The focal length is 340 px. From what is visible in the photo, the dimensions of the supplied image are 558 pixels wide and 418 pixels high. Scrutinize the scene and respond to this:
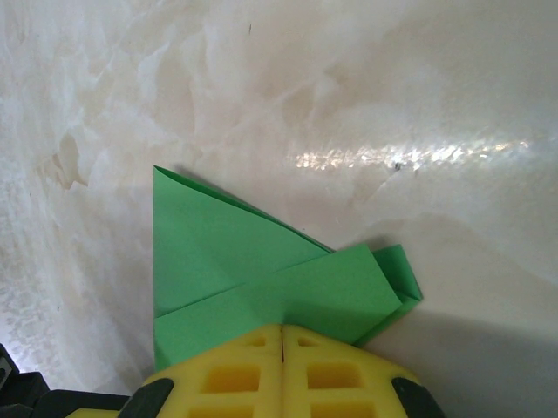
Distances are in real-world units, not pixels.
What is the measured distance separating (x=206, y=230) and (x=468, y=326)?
0.07 meters

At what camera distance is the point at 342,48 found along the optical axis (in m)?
0.07

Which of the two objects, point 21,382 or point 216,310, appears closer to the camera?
point 216,310

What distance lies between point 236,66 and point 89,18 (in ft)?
0.29

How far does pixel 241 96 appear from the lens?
88mm

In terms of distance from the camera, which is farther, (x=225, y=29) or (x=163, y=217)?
(x=163, y=217)

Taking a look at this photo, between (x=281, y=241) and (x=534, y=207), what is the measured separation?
0.173 feet

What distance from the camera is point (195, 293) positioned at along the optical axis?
11.5 cm

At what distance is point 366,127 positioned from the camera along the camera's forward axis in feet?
0.22

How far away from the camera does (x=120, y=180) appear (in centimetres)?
14.2

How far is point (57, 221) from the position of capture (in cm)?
20.8

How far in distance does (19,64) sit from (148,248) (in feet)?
0.51

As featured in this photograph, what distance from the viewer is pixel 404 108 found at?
6.2cm

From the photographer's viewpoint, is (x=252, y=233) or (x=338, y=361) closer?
(x=338, y=361)

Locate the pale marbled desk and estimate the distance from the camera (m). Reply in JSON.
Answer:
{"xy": [366, 96], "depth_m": 0.066}

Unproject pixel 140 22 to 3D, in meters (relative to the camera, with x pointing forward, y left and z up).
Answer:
(0.111, 0.045, 0.062)

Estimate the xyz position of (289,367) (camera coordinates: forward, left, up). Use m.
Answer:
(0.068, -0.002, -0.031)

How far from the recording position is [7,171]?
10.65 inches
